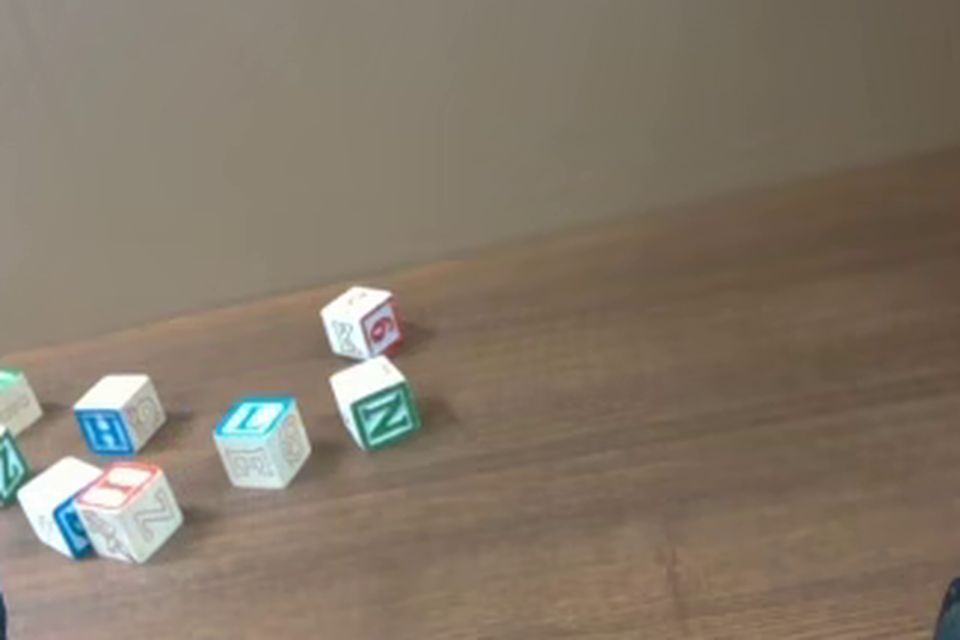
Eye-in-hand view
(1) Would the airplane cube at (117,410) go between two walls 0.03 m apart?
Solution: No
(2) From where this photo was taken, how far away is the airplane cube at (117,410)? I need it in m.
Solution: ~0.49 m
(3) Tell me the width of the pale wooden cube at (131,511) in the real world. I need it in m.
Solution: ~0.04 m
